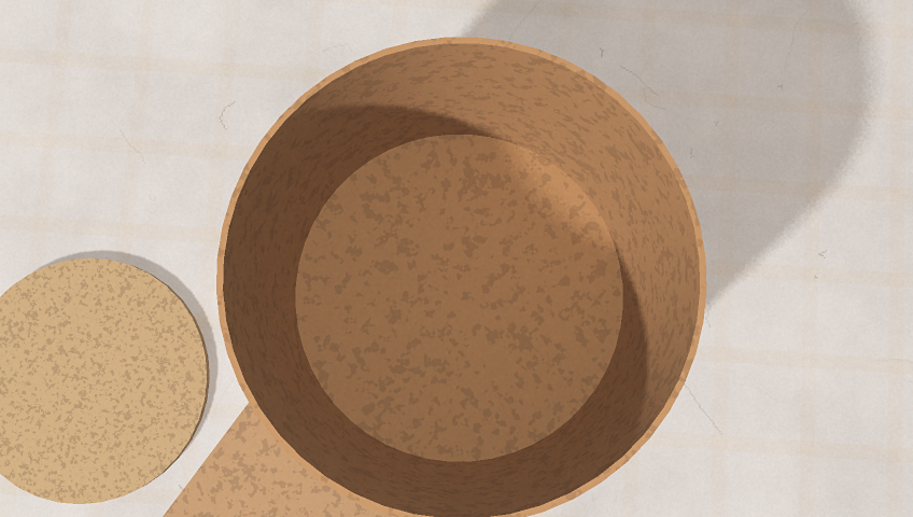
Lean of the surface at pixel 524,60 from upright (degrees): 0
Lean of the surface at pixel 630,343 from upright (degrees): 5
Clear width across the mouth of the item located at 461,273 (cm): 14.1
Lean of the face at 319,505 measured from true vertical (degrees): 81
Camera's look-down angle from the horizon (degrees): 84
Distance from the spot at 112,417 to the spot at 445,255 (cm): 14.6
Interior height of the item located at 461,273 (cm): 9.3
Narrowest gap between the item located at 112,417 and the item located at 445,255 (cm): 3.6
